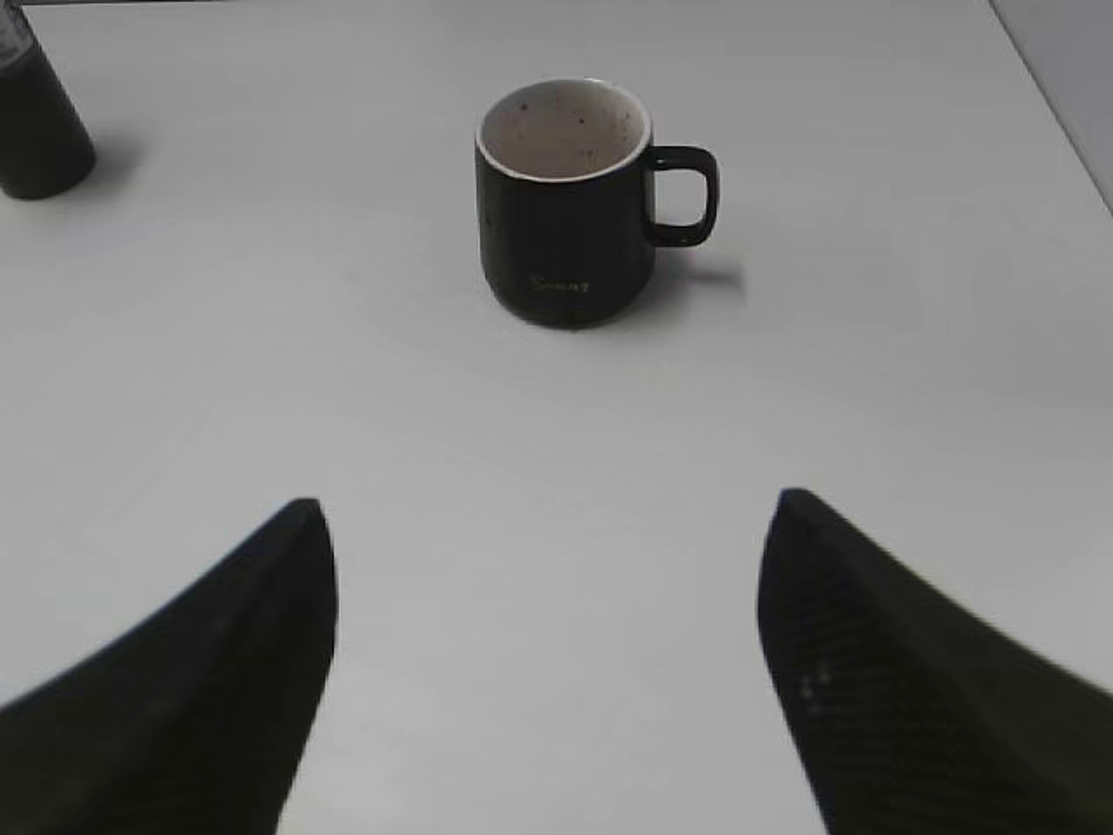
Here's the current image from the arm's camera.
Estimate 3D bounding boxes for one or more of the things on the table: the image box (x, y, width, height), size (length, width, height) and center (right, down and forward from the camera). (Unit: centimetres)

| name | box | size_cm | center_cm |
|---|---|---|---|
| black mug | [475, 78, 243, 251] | [10.0, 9.0, 8.9] | [1.4, -9.7, 40.5] |

